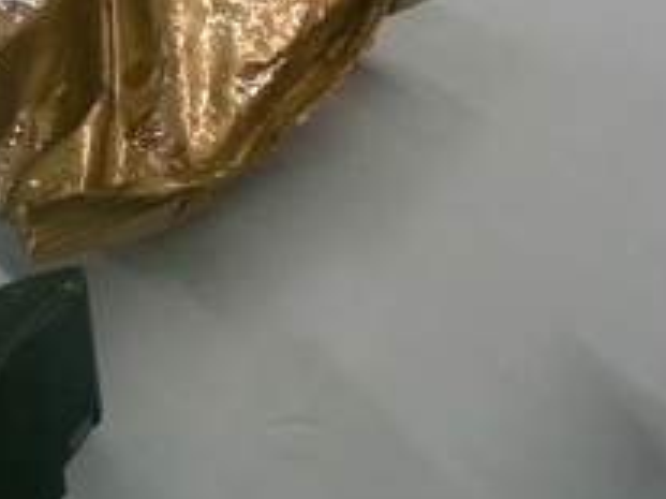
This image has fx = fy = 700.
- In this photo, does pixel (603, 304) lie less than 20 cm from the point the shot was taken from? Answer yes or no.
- Yes.
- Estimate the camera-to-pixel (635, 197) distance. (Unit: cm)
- 13.5 cm from the camera.
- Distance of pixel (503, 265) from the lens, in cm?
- Close to 12.9 cm.
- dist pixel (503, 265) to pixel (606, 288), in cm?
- My estimate is 1.9 cm.
